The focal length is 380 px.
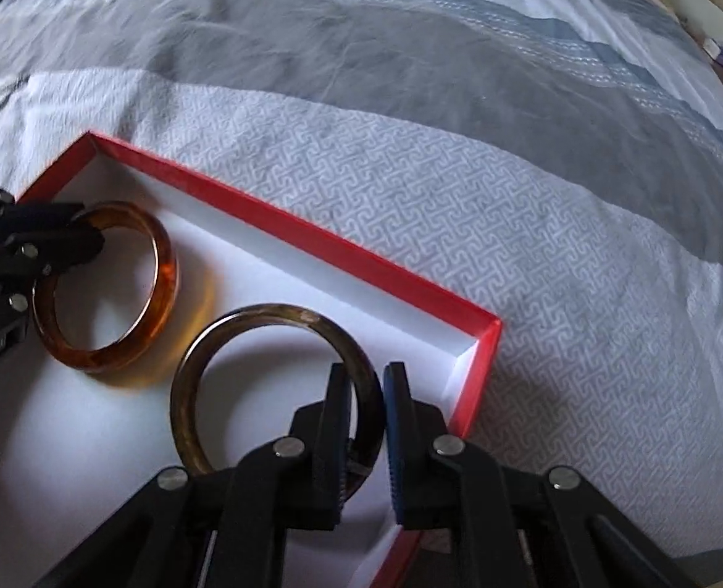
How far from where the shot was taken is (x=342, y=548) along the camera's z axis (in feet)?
0.359

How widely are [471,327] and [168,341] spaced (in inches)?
4.35

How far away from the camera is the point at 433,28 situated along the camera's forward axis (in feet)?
0.774

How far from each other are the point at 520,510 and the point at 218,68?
0.255 m

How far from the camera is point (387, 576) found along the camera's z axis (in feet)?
0.268

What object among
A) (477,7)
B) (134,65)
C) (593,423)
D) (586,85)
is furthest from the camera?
(477,7)

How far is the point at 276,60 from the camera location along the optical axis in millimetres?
200

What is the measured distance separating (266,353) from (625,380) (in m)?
0.151

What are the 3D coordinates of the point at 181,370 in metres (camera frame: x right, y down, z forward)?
(-0.062, 0.027, 0.120)

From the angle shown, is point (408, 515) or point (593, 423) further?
point (593, 423)

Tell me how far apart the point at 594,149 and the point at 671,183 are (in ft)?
0.245

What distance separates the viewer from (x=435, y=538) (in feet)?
0.366

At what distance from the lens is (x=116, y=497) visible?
0.349ft

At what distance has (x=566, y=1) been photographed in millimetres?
337

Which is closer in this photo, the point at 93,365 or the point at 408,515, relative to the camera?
the point at 408,515

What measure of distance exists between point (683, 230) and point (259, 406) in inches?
10.23

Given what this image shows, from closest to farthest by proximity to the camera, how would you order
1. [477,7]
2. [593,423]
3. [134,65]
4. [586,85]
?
1. [593,423]
2. [134,65]
3. [586,85]
4. [477,7]

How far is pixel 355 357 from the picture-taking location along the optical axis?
115 millimetres

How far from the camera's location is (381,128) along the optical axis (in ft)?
0.581

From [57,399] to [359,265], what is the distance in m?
0.138

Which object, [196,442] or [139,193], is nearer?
[196,442]

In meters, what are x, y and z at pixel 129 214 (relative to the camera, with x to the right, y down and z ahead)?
(-0.102, -0.034, 0.141)

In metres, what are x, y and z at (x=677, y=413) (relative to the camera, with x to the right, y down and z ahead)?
(0.151, 0.060, 0.129)
